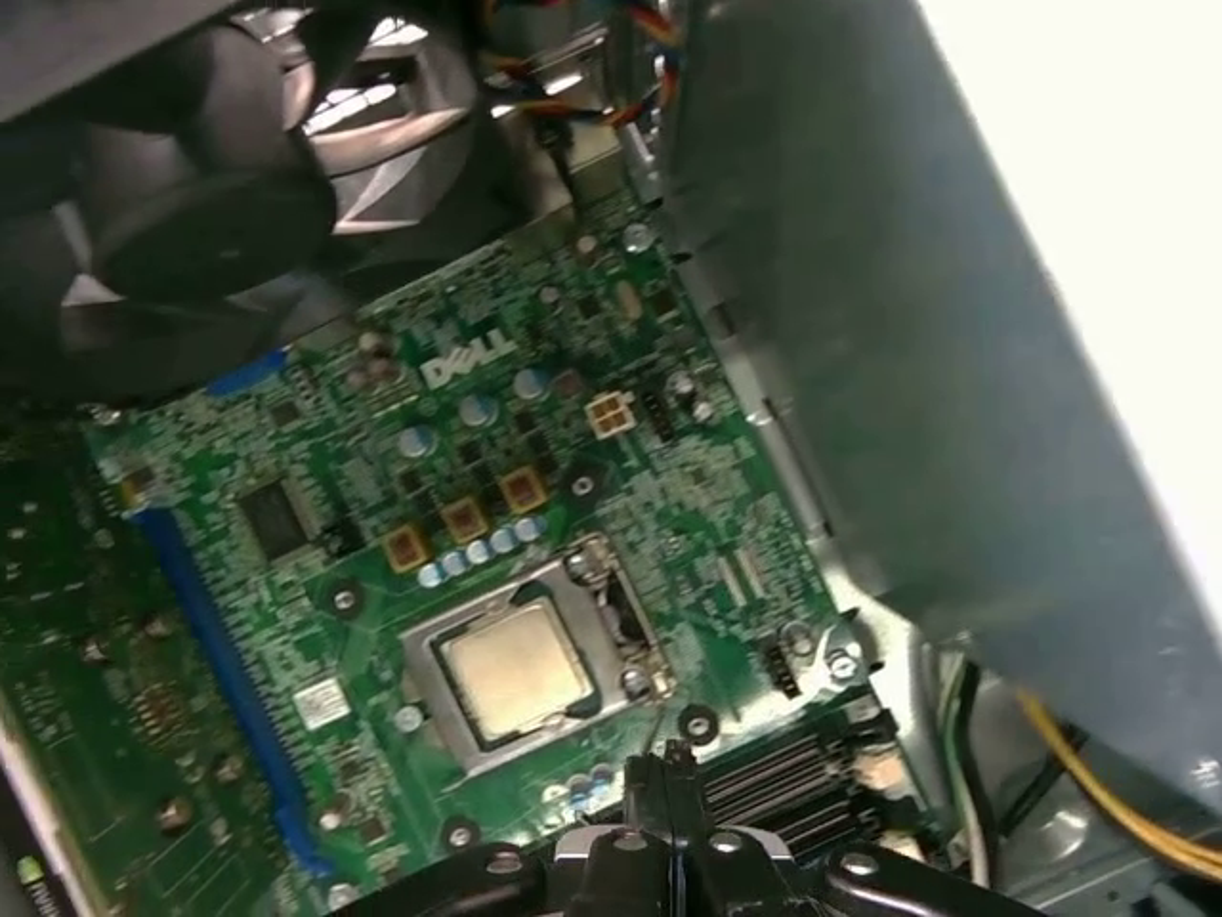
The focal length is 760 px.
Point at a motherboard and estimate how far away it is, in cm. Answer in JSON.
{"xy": [468, 549], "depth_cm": 20.7}
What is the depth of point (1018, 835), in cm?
22.1
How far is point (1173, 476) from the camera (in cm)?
7.0
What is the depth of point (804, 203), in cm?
12.1
